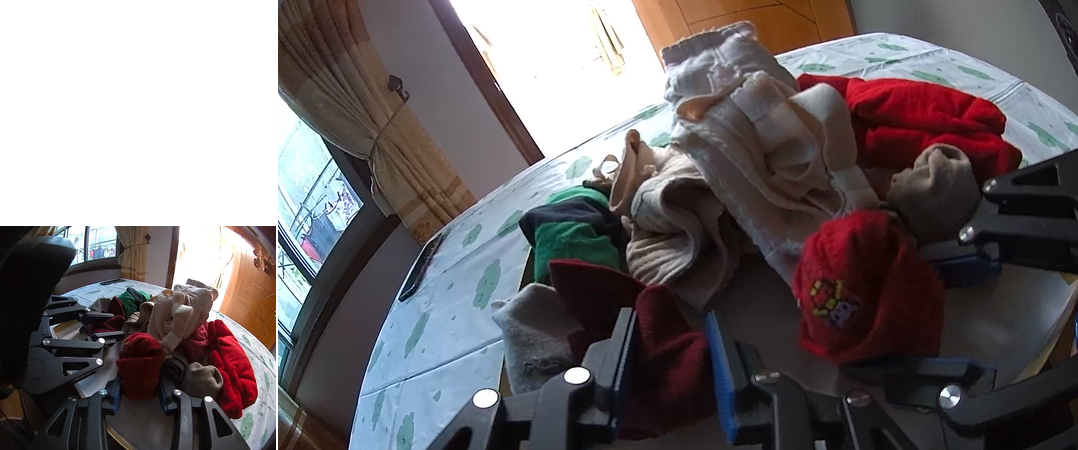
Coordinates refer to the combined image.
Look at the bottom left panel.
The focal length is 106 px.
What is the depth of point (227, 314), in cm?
85.4
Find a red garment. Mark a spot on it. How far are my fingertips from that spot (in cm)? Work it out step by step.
Where the fingertips would meet: at (139, 373), depth ≈ 12.9 cm
Red garment: at (140, 364), depth ≈ 8.4 cm
Forward = object depth - fingertip depth = 8.4 - 12.9 = -4.5 cm
Right of the fingertips ≈ 0.0 cm
Down from the fingertips ≈ -2.1 cm
Distance = √(forward² + right² + down²) = √((-4.5)² + 0.0² + (-2.1)²) = 5.0 cm
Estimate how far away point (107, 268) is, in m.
0.931
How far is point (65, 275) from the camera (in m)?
1.063
